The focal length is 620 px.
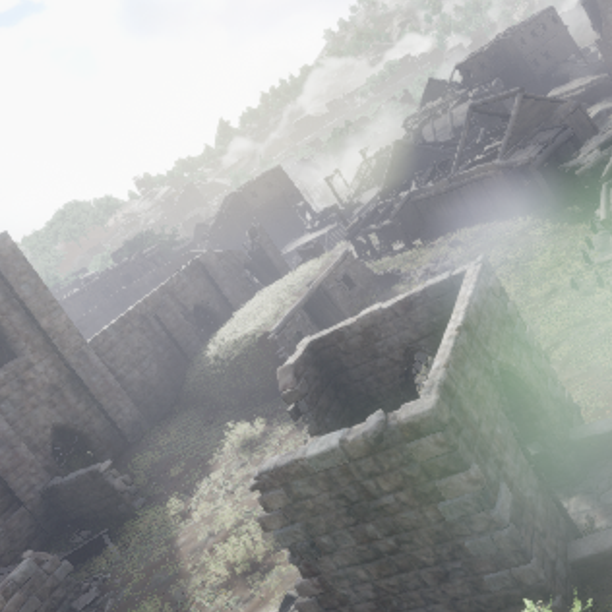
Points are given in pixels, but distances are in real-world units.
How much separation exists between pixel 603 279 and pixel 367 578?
1678 cm

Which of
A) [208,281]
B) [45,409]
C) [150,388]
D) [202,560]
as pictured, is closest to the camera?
[202,560]

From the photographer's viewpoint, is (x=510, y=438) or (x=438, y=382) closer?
(x=438, y=382)

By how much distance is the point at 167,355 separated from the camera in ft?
112

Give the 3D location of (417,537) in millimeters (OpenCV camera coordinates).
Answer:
(2088, 4042, 11822)

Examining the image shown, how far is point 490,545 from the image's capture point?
11.2 m

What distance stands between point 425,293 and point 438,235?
2742cm

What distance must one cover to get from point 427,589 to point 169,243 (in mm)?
72598

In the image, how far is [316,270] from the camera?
3276cm

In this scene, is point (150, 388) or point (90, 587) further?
point (150, 388)

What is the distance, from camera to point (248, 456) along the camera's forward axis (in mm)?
25570

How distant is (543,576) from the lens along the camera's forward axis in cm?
1111

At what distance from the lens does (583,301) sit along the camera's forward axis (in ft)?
77.4

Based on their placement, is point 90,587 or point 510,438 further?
point 90,587

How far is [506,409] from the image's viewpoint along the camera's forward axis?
1249cm

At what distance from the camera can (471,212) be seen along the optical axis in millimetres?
38592

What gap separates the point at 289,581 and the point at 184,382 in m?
14.8

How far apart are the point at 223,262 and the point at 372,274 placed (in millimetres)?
9877

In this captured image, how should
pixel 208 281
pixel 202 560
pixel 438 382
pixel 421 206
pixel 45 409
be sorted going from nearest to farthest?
pixel 438 382, pixel 202 560, pixel 45 409, pixel 208 281, pixel 421 206

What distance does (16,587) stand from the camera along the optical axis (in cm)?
2053

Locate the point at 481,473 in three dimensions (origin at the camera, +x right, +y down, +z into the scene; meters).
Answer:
(2.99, 2.76, 10.69)

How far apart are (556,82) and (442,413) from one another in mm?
62490

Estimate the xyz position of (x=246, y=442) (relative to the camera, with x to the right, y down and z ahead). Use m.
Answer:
(-2.04, 5.09, 26.43)
